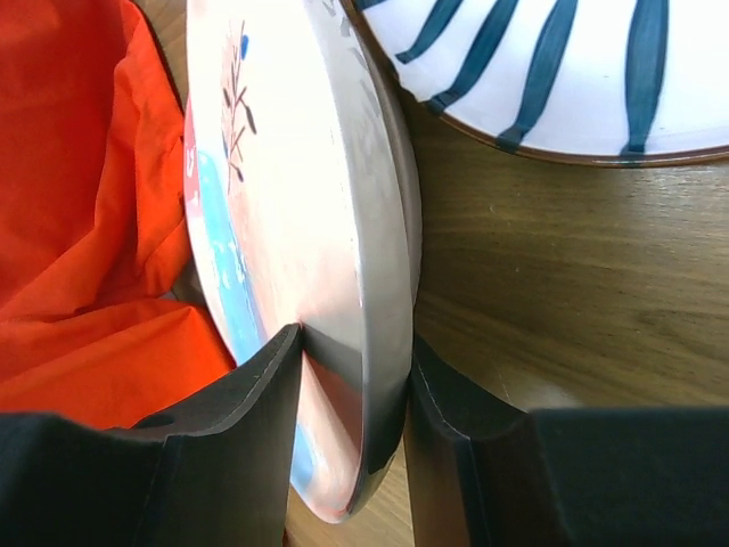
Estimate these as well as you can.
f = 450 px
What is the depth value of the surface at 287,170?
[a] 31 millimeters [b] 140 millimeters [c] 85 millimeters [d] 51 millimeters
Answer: b
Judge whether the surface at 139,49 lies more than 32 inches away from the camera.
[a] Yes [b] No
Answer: b
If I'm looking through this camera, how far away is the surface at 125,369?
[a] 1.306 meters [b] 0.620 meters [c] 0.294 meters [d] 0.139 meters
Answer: c
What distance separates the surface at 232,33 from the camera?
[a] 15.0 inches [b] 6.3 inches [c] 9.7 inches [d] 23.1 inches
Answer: b
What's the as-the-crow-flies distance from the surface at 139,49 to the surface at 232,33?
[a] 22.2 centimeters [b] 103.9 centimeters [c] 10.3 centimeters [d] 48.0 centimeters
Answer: a
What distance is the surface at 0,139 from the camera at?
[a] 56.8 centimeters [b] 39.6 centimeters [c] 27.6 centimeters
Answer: c
